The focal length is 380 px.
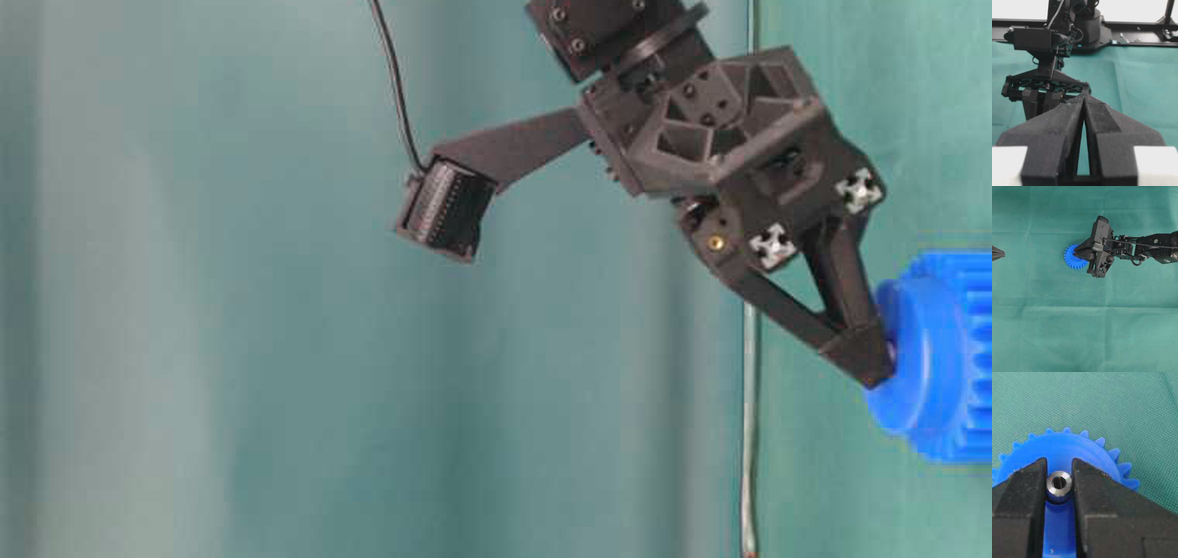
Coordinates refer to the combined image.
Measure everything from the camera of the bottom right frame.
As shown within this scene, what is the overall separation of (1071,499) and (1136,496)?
5.3cm

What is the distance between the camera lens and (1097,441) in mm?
193

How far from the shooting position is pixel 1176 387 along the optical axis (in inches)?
9.46

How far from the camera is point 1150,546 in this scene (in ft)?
0.276

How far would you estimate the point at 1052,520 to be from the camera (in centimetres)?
16.0

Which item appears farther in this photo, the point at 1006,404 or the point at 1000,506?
the point at 1006,404

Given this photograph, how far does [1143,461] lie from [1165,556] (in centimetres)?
14.2

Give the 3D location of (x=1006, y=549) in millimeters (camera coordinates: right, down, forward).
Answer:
(-17, 18, 82)

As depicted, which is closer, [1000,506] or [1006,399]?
[1000,506]

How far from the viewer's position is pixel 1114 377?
24.3 centimetres

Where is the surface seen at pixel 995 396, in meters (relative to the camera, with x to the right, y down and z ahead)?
(-0.057, -0.043, 0.238)

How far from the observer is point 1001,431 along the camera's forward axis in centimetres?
22.9

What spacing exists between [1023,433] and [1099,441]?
57 mm

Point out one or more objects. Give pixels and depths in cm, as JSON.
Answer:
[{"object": "medium gear", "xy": [1067, 448], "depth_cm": 17.6}]

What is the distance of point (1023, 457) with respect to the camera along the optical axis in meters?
0.174

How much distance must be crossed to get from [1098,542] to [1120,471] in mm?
99

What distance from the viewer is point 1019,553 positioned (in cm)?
8.3

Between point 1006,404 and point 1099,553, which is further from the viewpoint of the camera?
point 1006,404
